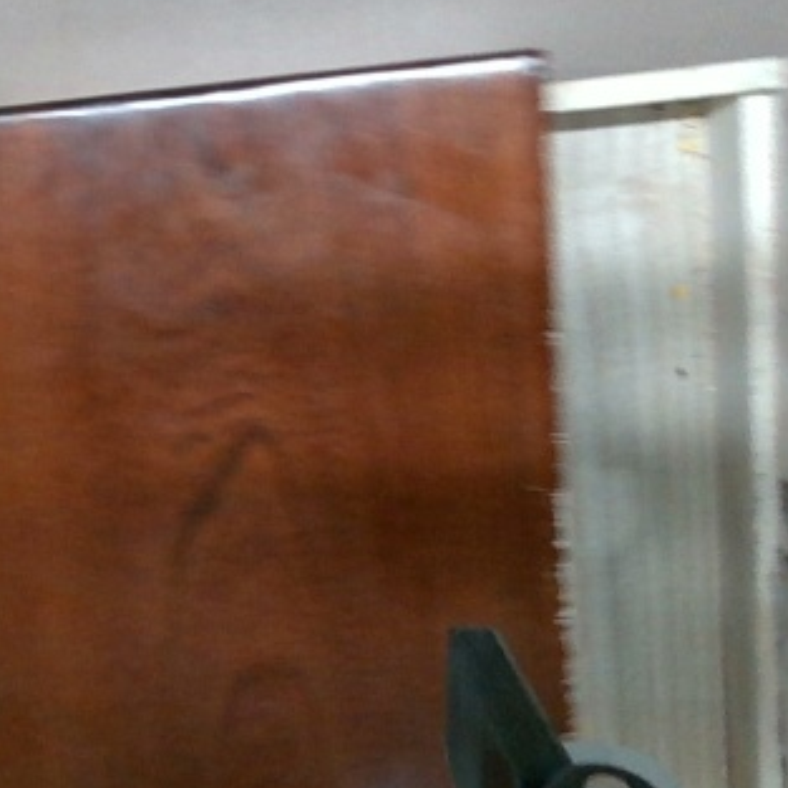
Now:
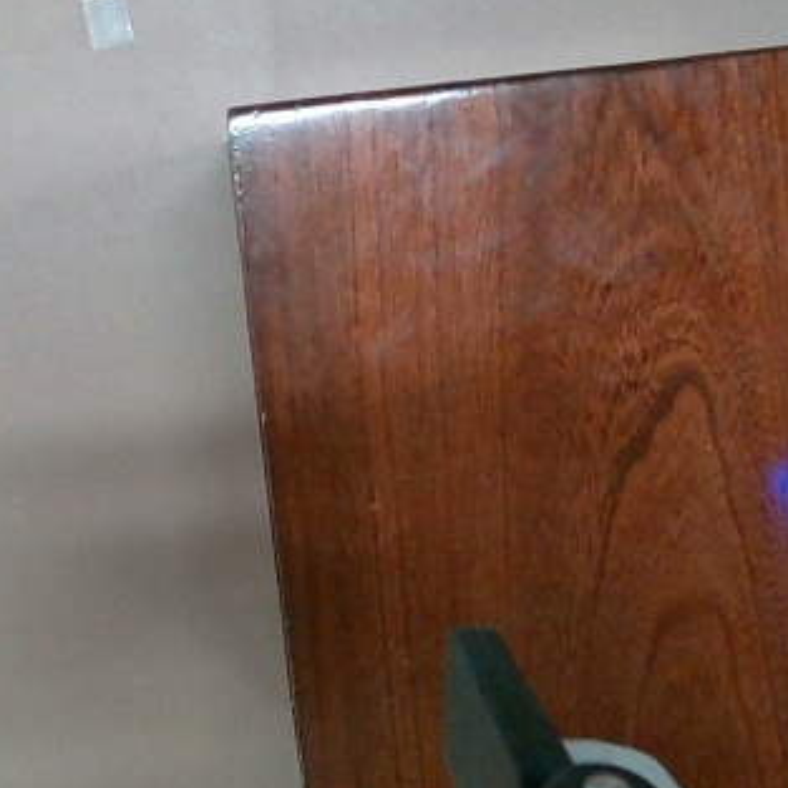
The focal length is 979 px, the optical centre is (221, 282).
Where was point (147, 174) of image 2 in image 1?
out of view
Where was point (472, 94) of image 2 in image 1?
[21, 120]
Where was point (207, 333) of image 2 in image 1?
hidden
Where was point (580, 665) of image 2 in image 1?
[155, 711]
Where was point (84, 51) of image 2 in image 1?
out of view
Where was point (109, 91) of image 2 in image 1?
out of view
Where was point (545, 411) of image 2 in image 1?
[106, 456]
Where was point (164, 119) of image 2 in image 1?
out of view
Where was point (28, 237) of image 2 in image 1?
out of view
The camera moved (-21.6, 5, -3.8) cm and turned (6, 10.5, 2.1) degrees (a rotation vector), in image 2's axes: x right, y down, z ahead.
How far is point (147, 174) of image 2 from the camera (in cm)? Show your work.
Match in image 1: out of view, so can't triangulate
Estimated depth ≈ 55.7 cm
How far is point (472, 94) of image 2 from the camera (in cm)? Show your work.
Match in image 1: (21, 120)
Lens distortion: small
Without the rotation = (21, 120) rotated by (-6, -10.5, -2.1) degrees = (-176, 229)
Parallax in x = -176 - 472 = -648 px
Pixels from centre = -176 - 221 = -397 px
Depth = (focal length * move right - pixels from centre * move ahead) / parallax = (979 * (-21.6) - (-397) * (-3.8)) / (-648) = (-21146.4 - 1508.6) / (-648) = -22655 / (-648) = 35.0 cm
